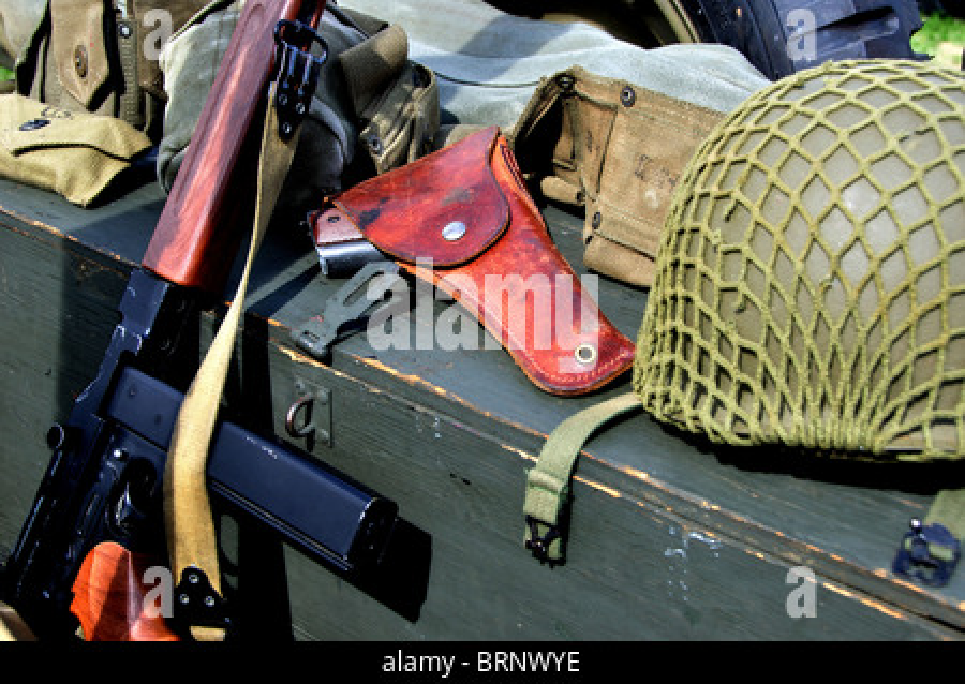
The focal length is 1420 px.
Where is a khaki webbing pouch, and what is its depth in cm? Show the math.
Pixel: (612, 161)
Opposite edges: (573, 67), (650, 284)
Span in the image = sqrt((650 - 573)^2 + (284 - 67)^2) = 230 px
Physical span ≈ 16.9 cm
Distance from the camera = focal length * physical span / span in the image = 1420 * 16.9 / 230 = 104.3 cm
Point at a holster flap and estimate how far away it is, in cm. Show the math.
Pixel: (434, 206)
Opposite edges: (359, 228), (498, 187)
Span in the image = sqrt((498 - 359)^2 + (228 - 187)^2) = 145 px
Physical span ≈ 10.6 cm
Distance from the camera = focal length * physical span / span in the image = 1420 * 10.6 / 145 = 103.8 cm
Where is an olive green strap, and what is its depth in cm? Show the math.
Pixel: (560, 472)
Opposite edges: (528, 547), (607, 399)
Span in the image = sqrt((607 - 528)^2 + (547 - 399)^2) = 168 px
Physical span ≈ 10.4 cm
Distance from the camera = focal length * physical span / span in the image = 1420 * 10.4 / 168 = 87.9 cm
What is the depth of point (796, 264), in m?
0.816
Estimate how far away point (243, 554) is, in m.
1.096
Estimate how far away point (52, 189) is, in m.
1.189
